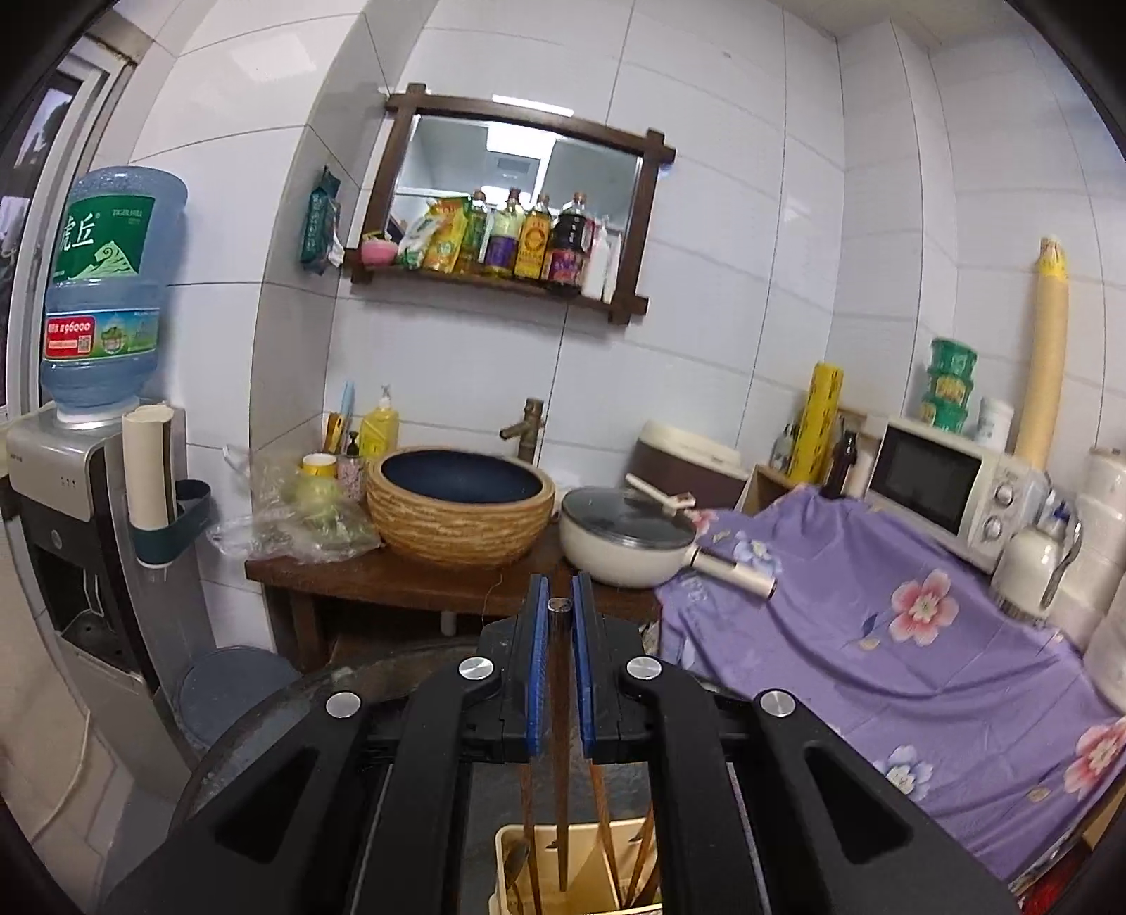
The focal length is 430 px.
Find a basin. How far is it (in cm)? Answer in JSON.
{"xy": [447, 506], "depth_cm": 70.0}
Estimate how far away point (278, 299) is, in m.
0.62
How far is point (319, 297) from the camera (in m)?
0.81
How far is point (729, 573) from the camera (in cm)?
78.7
